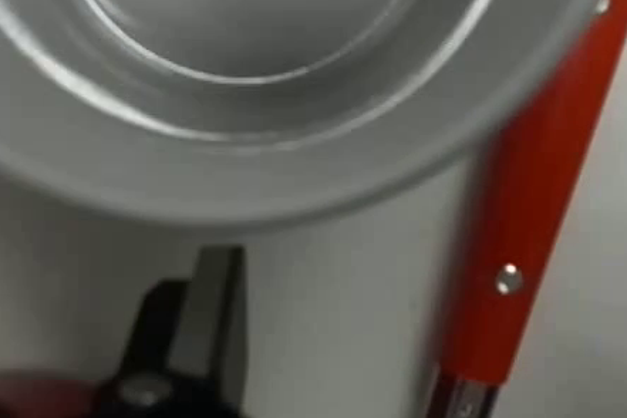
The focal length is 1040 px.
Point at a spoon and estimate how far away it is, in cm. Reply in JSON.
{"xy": [539, 179], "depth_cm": 18.9}
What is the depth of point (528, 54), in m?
0.096
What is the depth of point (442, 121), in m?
0.097
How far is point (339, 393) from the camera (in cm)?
20.1
